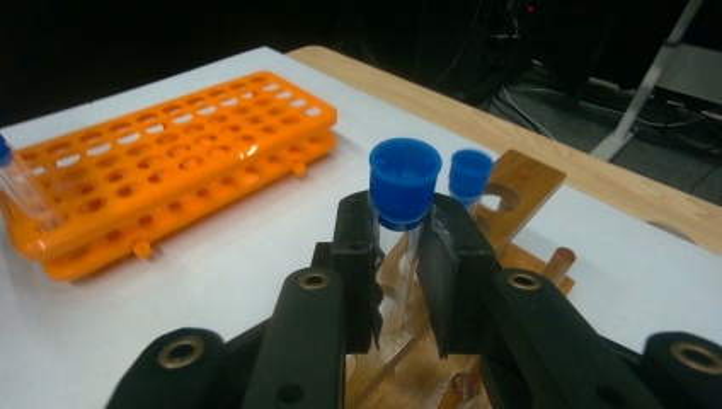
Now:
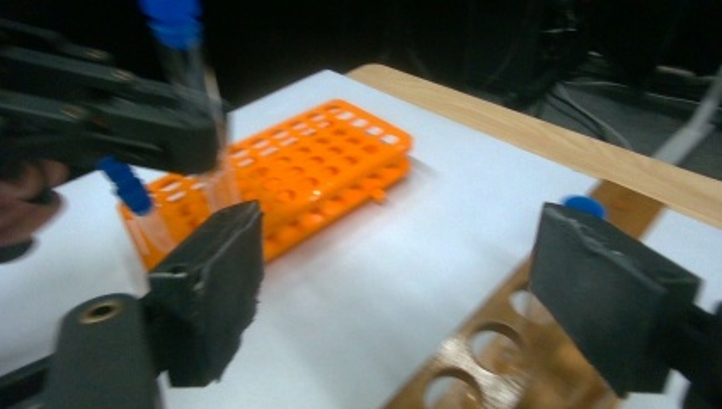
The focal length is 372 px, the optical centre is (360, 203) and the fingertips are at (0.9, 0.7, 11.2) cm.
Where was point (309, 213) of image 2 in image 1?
[219, 183]
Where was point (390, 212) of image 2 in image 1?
[311, 188]
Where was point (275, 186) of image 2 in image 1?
[182, 153]
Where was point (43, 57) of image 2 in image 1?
out of view
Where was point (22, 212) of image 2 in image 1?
out of view
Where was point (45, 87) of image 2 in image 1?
out of view
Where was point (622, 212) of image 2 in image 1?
[525, 180]
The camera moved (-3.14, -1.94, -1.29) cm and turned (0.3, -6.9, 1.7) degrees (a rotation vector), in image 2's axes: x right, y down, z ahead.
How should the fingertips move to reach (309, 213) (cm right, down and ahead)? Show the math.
In image 1: (219, 183)
Lens distortion: small
With the camera's turn undone = (219, 183) rotated by (-0.3, 6.9, -1.7) degrees = (268, 189)
Shift in x = 268 − 309 = -41 px
Pixels from centre = 268 − 360 = -92 px
Depth = (focal length × move right − pixels from centre × move ahead) / shift = (372 × (-3.14) − (-92) × (-1.29)) / (-41) = (-1168.08 − 118.68) / (-41) = -1286.76 / (-41) = 31.4 cm
Right of the camera = (x − centre x) × depth / focal length = (309 − 360) × 31.4 / 372 = -4.3 cm
Down from the camera = (y − centre y) × depth / focal length = (213 − 203) × 31.4 / 372 = 0.8 cm
Offset = (right, down, depth) − fingertips = (-4.3, 0.8, 31.4) − (0.9, 0.7, 11.2) = (-5.2, 0.1, 20.2) cm
If I closed now, would that point be between the fingertips? no
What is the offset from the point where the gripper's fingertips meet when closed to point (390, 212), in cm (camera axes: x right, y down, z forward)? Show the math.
In image 1: (311, 188)
Lens distortion: small
With the camera's turn undone = (311, 188) rotated by (-0.3, 6.9, -1.7) degrees = (356, 191)
Shift in x = 356 − 390 = -34 px
Pixels from centre = 356 − 360 = -4 px
Depth = (focal length × move right − pixels from centre × move ahead) / shift = (372 × (-3.14) − (-4) × (-1.29)) / (-34) = (-1168.08 − 5.16) / (-34) = -1173.24 / (-34) = 34.5 cm
Right of the camera = (x − centre x) × depth / focal length = (390 − 360) × 34.5 / 372 = 2.8 cm
Down from the camera = (y − centre y) × depth / focal length = (212 − 203) × 34.5 / 372 = 0.8 cm
Offset = (right, down, depth) − fingertips = (2.8, 0.8, 34.5) − (0.9, 0.7, 11.2) = (1.9, 0.1, 23.3) cm
If I closed now, would that point be between the fingertips? no
